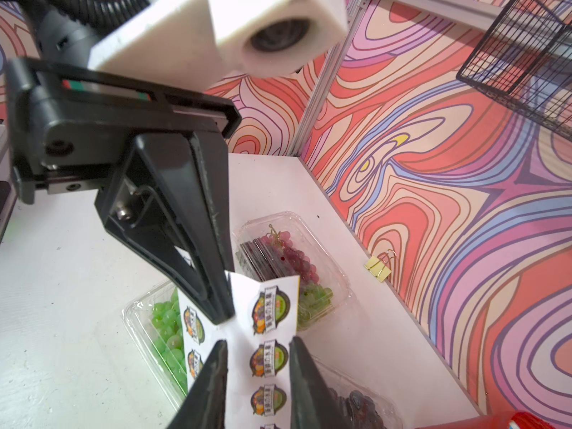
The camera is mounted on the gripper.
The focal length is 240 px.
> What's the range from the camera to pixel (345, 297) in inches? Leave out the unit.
20.2
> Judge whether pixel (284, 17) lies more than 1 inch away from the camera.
Yes
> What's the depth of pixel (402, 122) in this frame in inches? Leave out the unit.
23.8
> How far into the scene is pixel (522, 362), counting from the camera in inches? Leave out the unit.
17.6
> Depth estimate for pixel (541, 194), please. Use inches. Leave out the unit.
16.8
